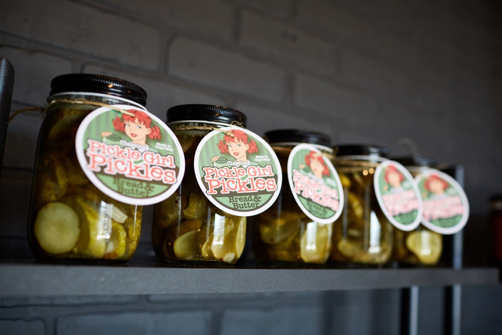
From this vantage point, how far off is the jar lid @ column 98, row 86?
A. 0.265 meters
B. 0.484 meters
B
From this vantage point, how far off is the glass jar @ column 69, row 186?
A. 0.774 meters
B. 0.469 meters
B
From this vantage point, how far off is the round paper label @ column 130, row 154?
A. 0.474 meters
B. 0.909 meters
A
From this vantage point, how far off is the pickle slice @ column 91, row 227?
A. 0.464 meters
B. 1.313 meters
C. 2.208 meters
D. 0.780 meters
A
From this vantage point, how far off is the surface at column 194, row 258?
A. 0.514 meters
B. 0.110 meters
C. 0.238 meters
A
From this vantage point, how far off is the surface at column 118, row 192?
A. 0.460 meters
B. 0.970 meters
A
